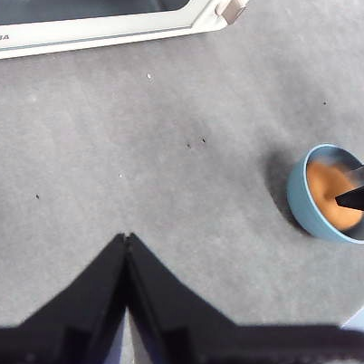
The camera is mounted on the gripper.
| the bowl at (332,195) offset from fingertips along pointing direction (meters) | 0.32 |
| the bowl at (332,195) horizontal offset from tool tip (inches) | 9 right |
